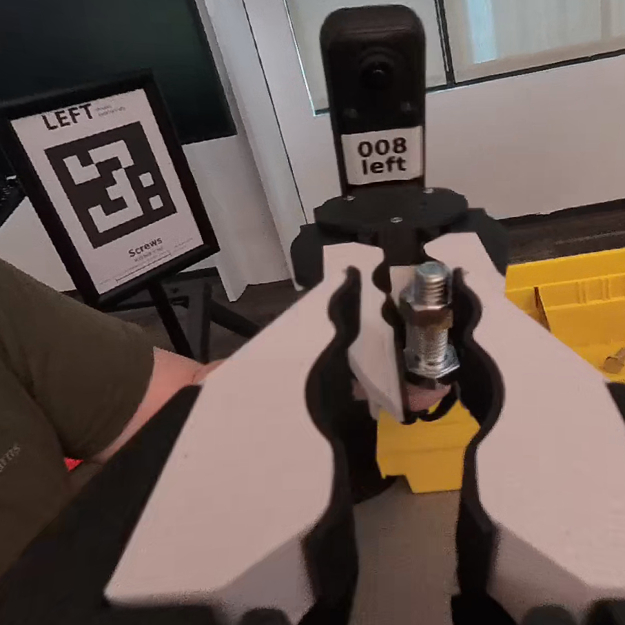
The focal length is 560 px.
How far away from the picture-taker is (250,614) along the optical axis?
0.205ft

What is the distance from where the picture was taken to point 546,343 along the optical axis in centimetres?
9.7

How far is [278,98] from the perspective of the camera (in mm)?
2851

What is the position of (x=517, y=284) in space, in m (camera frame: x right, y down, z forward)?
(0.217, -0.028, 0.543)

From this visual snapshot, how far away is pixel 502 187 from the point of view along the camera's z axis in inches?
109.14

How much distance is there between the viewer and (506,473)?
74 millimetres

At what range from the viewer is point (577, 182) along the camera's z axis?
2672 mm

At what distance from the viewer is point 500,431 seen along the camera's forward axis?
0.080 m

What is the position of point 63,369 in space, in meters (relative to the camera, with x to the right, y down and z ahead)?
(-0.167, 0.041, 0.435)

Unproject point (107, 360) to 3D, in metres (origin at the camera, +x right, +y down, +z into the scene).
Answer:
(-0.145, 0.037, 0.455)

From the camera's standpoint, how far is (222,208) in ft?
9.580

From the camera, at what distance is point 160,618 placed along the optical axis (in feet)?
0.213
